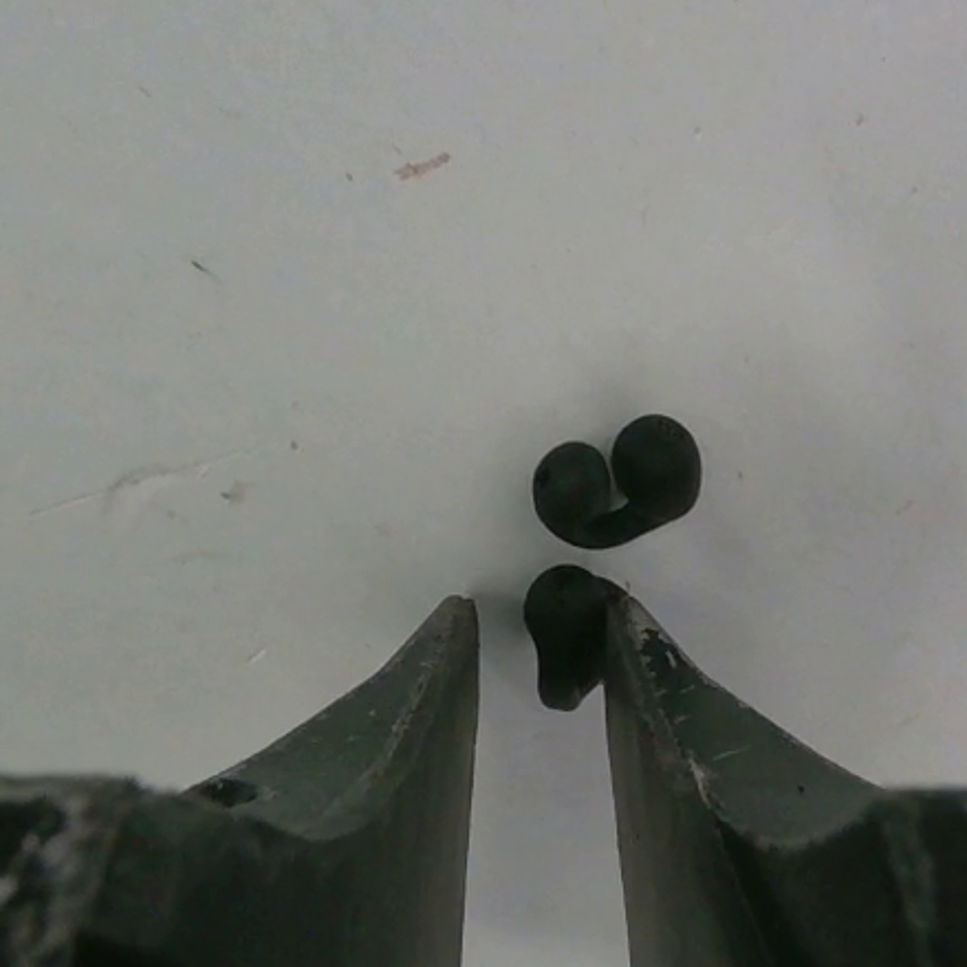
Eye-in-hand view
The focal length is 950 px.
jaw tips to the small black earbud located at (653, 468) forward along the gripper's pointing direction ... 1.7 cm
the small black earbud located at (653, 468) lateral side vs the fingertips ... right
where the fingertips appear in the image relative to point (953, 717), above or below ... above
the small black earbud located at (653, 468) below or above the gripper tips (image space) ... above
